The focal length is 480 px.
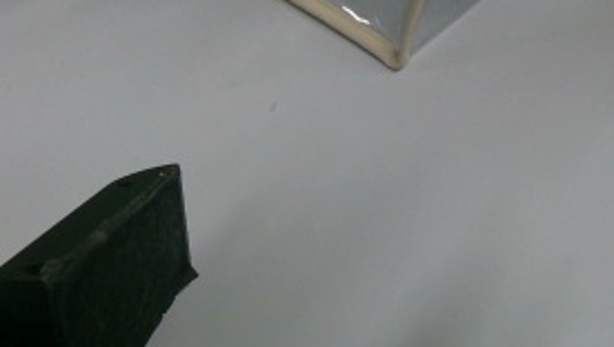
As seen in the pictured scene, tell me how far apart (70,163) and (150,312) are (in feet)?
0.481

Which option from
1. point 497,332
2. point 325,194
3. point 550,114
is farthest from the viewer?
point 550,114

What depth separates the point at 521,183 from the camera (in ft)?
0.686

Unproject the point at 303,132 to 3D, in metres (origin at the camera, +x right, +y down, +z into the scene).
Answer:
(-0.001, -0.019, 0.222)

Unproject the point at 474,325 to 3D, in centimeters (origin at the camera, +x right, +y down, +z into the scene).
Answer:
(6.2, 5.6, 17.4)

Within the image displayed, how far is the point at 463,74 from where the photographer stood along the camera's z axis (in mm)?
245

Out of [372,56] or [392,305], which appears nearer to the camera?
[392,305]

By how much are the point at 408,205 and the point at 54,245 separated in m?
0.153

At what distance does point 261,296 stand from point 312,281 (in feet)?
0.063

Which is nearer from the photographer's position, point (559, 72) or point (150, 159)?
point (150, 159)

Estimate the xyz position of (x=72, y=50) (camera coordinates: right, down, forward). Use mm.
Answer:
(-113, -60, 246)

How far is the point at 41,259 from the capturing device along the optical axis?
0.067 metres

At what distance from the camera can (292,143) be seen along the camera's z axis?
8.60 inches

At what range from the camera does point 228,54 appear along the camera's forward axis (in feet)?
0.812

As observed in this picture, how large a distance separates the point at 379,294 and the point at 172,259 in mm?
109

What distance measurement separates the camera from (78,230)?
0.074 m

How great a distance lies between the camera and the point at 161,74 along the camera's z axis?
23.8cm

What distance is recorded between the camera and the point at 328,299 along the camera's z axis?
18.0cm

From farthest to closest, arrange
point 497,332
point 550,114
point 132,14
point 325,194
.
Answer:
1. point 132,14
2. point 550,114
3. point 325,194
4. point 497,332

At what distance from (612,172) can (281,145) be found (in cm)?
15.6

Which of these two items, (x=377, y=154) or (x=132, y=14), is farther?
(x=132, y=14)

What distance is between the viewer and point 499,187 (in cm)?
20.7

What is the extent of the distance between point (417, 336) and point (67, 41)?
0.701 ft
